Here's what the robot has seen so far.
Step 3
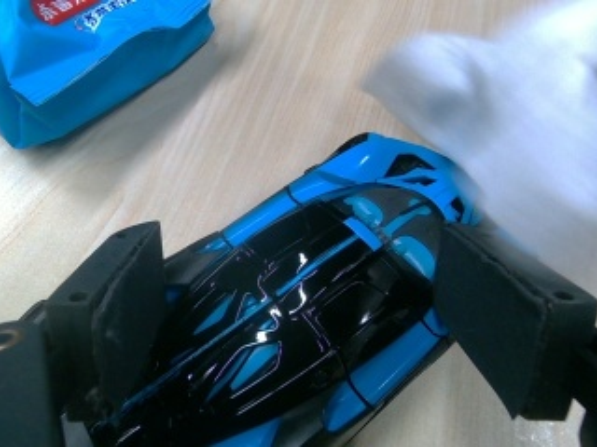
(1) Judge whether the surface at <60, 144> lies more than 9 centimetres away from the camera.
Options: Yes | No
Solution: Yes
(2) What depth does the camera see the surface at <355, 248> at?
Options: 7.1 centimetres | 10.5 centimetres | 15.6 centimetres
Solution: 10.5 centimetres
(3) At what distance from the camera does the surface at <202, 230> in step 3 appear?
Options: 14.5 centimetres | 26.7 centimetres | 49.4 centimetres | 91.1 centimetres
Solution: 14.5 centimetres
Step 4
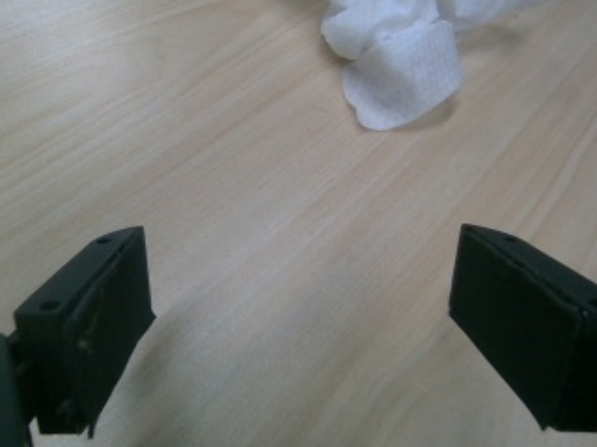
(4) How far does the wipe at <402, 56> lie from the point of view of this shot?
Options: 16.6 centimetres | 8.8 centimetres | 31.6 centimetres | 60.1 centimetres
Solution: 16.6 centimetres
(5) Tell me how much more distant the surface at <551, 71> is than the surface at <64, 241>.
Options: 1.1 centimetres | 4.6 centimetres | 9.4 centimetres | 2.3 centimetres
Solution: 9.4 centimetres
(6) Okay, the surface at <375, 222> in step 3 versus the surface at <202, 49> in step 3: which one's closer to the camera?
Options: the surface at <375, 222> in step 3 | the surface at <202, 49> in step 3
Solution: the surface at <375, 222> in step 3
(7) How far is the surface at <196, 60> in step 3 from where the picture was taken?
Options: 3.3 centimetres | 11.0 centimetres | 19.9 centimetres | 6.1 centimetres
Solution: 19.9 centimetres
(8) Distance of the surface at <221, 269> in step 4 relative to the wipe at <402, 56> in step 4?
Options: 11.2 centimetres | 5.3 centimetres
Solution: 11.2 centimetres
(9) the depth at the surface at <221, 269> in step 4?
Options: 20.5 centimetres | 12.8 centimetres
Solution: 12.8 centimetres
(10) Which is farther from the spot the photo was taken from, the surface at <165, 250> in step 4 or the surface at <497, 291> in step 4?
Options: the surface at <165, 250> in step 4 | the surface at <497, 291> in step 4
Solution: the surface at <165, 250> in step 4
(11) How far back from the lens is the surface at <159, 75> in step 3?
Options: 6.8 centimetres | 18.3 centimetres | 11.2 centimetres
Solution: 18.3 centimetres
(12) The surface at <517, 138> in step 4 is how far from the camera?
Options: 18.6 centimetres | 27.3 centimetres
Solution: 18.6 centimetres
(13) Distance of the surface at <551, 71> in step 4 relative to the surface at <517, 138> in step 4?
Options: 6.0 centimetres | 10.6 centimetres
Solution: 6.0 centimetres
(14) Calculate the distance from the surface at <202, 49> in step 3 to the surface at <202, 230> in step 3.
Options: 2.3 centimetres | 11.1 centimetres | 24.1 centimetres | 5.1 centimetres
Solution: 11.1 centimetres
